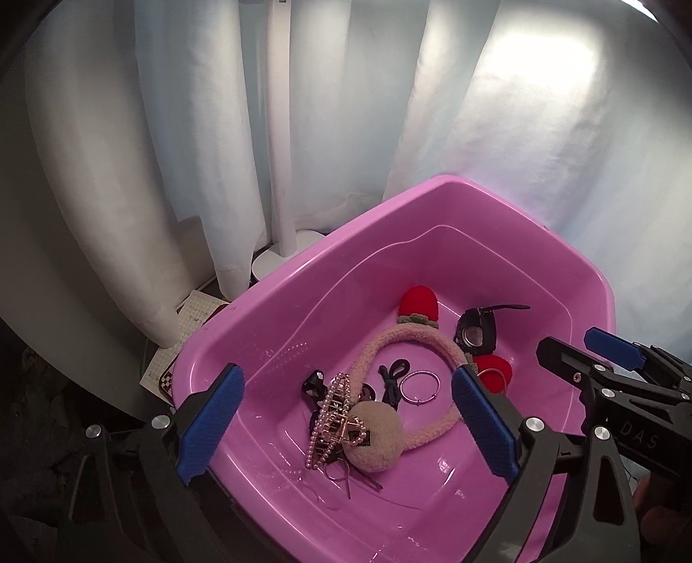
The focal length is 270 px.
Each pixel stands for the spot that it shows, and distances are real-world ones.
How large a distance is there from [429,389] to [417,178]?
0.277m

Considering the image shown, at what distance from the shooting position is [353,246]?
0.718 ft

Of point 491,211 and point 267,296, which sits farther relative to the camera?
point 491,211

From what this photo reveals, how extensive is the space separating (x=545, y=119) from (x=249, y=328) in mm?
317

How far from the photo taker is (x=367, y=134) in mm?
360

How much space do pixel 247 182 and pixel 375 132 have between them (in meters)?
0.203

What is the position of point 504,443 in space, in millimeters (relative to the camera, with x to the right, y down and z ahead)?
(48, 49, 61)

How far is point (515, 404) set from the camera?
26.1 cm

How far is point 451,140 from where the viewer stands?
26.7 cm

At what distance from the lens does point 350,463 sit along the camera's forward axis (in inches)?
9.87

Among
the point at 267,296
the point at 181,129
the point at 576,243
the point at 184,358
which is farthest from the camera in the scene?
the point at 576,243

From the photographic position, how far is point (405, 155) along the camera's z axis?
1.041ft

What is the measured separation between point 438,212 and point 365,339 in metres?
0.184

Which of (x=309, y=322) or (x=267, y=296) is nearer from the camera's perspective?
(x=267, y=296)

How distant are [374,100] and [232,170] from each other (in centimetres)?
22.4

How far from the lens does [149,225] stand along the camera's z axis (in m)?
0.273

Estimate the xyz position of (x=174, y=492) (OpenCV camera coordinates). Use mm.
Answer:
(-41, 50, 40)

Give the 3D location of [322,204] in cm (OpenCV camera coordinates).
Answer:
(-3.6, -11.9, 40.8)

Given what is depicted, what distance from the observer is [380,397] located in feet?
0.998

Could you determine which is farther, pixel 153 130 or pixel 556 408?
pixel 153 130

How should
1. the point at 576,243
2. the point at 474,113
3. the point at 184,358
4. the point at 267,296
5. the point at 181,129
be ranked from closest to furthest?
1. the point at 184,358
2. the point at 267,296
3. the point at 181,129
4. the point at 474,113
5. the point at 576,243

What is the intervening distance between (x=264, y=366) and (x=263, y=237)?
254 mm

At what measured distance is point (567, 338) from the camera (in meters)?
0.236
